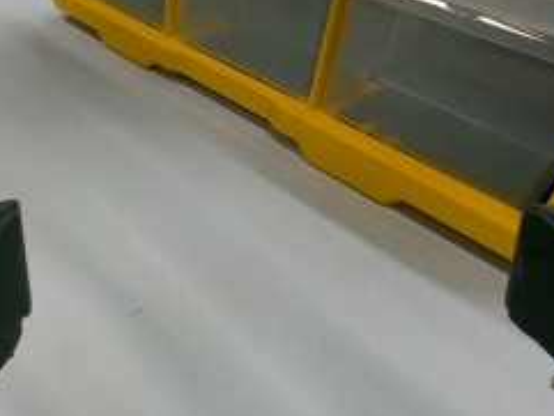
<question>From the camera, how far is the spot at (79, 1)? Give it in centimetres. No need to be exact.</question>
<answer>36 centimetres</answer>
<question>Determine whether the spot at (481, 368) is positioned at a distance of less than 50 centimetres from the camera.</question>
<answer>Yes</answer>
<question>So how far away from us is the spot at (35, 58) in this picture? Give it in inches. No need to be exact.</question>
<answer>13 inches</answer>
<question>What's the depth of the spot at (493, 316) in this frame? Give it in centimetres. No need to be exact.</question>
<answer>21 centimetres</answer>
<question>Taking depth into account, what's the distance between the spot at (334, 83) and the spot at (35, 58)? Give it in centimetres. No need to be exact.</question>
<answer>21 centimetres</answer>
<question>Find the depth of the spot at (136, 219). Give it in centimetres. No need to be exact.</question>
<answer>22 centimetres</answer>
